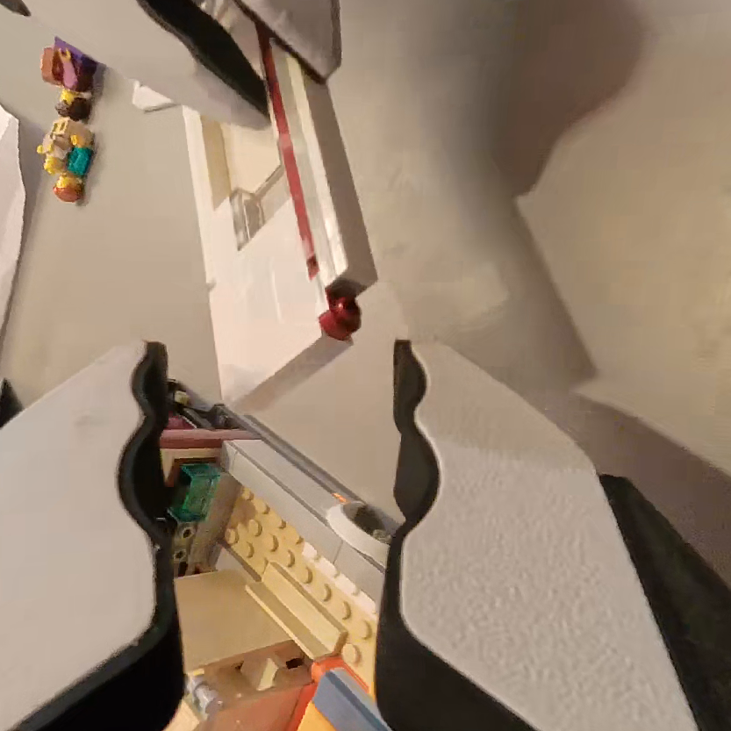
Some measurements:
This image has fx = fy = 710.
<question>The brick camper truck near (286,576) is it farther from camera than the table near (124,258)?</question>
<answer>no</answer>
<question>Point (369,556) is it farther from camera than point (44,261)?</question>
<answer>no</answer>
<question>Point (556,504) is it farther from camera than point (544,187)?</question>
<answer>no</answer>
